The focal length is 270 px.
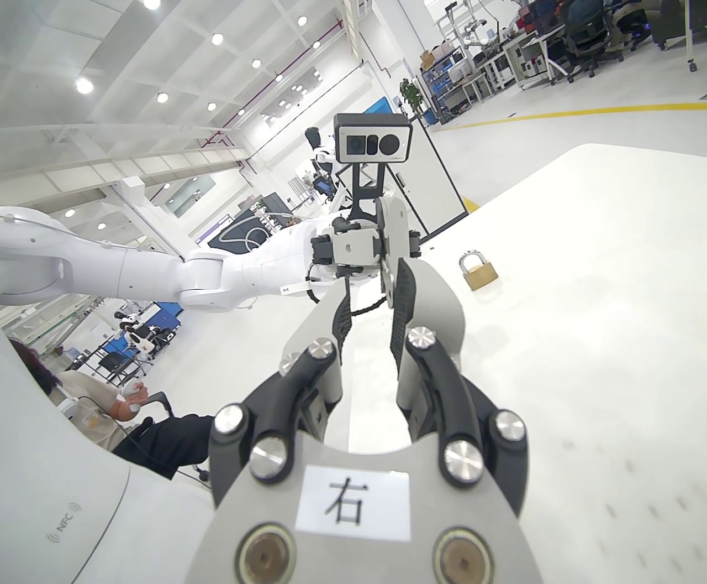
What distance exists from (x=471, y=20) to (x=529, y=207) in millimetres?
6701

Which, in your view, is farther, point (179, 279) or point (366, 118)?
point (179, 279)

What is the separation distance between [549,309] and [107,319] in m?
6.808

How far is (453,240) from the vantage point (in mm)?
587

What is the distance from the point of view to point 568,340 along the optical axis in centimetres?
26.7

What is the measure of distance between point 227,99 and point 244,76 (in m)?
0.642

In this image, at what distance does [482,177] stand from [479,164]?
455 millimetres

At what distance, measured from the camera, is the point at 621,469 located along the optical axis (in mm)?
169

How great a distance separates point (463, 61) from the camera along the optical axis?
4.906 meters

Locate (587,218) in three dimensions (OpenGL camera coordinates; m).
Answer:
(0.342, 0.089, -0.368)

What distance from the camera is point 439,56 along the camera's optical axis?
16.384 ft

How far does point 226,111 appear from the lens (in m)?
6.092

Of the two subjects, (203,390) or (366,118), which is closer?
(366,118)

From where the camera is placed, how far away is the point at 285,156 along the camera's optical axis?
20.849 ft

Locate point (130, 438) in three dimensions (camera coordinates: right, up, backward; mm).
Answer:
(-906, -640, -957)

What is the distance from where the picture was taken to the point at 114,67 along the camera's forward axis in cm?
281.2

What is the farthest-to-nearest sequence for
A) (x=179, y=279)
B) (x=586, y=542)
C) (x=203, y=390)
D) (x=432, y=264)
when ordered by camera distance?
1. (x=203, y=390)
2. (x=432, y=264)
3. (x=179, y=279)
4. (x=586, y=542)
